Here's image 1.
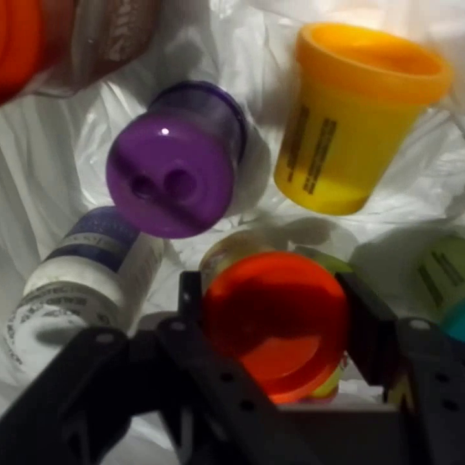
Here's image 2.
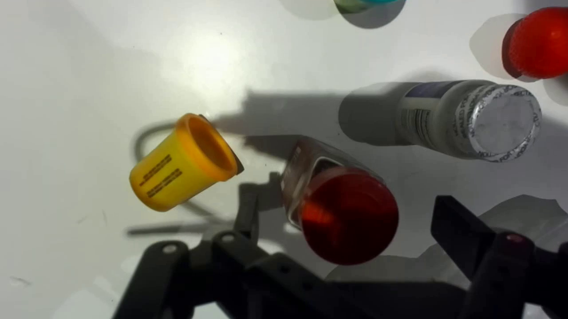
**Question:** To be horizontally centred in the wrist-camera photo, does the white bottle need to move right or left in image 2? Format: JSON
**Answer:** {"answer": "left"}

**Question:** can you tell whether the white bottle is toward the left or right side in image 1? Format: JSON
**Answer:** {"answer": "left"}

